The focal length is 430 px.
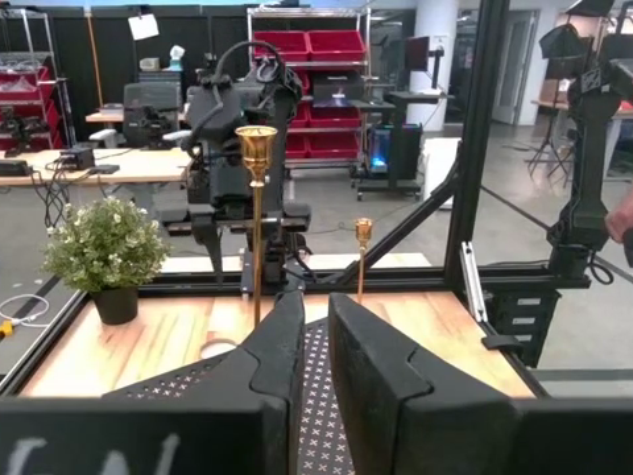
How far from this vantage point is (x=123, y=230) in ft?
2.175

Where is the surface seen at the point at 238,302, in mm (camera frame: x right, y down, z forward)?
(-151, 125, 806)

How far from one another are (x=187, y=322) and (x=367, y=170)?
412.7 centimetres

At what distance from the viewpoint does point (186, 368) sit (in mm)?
429

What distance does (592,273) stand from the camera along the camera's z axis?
3.194ft

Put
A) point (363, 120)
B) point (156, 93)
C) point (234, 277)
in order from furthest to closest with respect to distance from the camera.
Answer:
1. point (363, 120)
2. point (156, 93)
3. point (234, 277)

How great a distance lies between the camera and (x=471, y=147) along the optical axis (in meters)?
0.785

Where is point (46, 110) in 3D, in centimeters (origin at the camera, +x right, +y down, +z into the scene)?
(-255.9, -120.9, 382.8)

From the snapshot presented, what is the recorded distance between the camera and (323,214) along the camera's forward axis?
3.898 m

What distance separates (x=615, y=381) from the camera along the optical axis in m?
2.037

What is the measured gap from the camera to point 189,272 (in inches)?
35.02

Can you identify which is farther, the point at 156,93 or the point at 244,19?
the point at 244,19

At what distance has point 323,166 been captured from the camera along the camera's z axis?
488.2 centimetres

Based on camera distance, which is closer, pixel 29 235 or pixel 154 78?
pixel 29 235

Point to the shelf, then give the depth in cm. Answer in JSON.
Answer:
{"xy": [314, 329], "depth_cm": 50.4}

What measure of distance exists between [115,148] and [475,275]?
2697mm

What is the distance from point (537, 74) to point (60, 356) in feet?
19.567

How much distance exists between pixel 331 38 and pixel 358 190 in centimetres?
157.3
